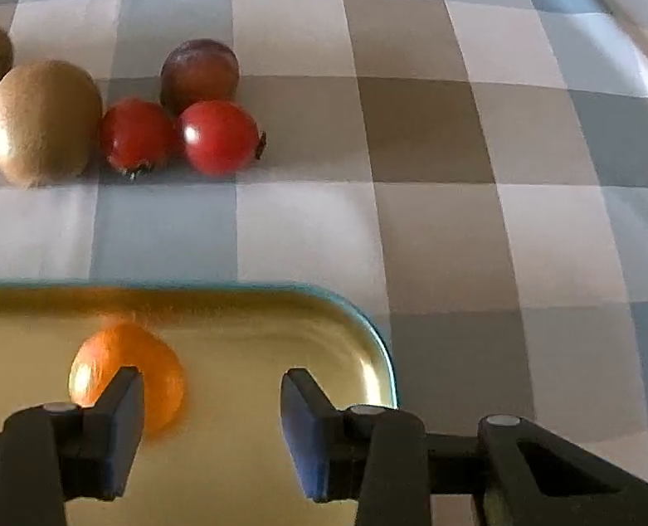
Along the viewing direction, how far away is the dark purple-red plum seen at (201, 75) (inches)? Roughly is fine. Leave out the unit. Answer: 10
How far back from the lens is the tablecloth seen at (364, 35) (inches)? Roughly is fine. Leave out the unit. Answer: 13
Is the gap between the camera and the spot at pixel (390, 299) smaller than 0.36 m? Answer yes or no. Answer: Yes
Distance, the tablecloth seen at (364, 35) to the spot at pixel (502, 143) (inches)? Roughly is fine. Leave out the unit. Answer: 4
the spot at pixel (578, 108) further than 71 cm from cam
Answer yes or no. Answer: No
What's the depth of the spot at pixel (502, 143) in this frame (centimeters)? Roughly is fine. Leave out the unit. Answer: 31
